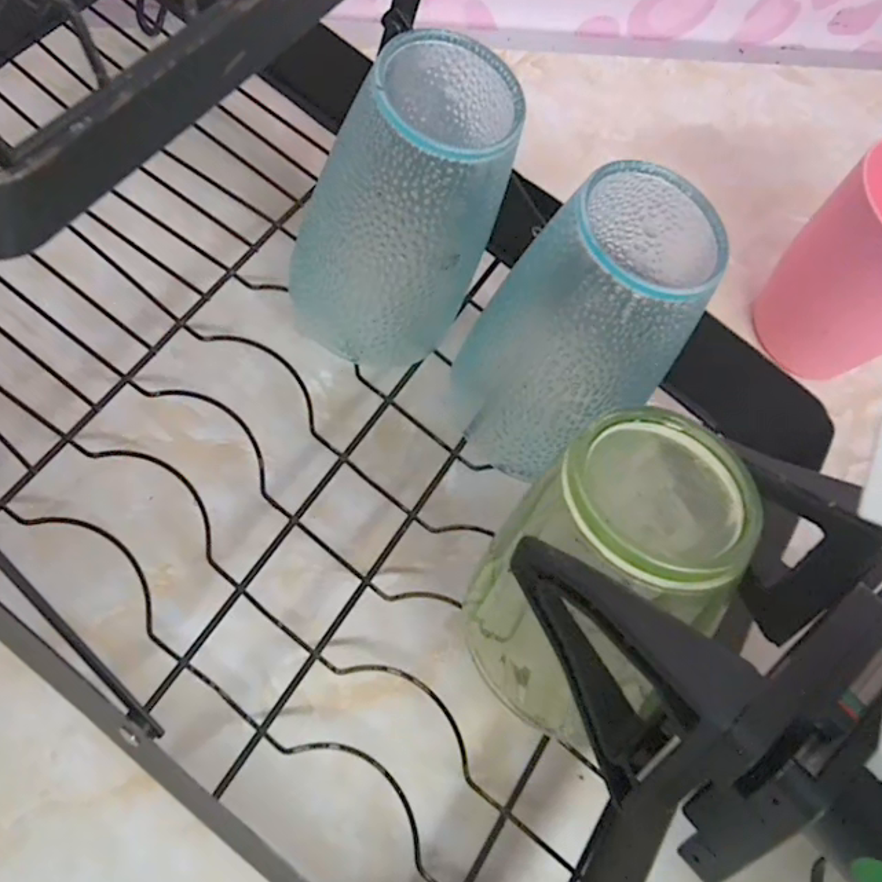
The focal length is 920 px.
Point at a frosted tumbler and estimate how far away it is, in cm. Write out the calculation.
Pixel: (405, 202)
Endpoints: (324, 170), (490, 228)
Apparent span = sqrt((490 - 324)^2 + (228 - 170)^2) = 176 px
Physical span: about 6.7 cm
Depth = focal length * physical span / apparent span = 920 * 6.7 / 176 = 35.0 cm
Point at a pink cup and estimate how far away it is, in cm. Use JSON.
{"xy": [835, 300], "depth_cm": 45.3}
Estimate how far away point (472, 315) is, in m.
0.441
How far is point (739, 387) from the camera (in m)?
0.421
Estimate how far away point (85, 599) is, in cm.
34.5
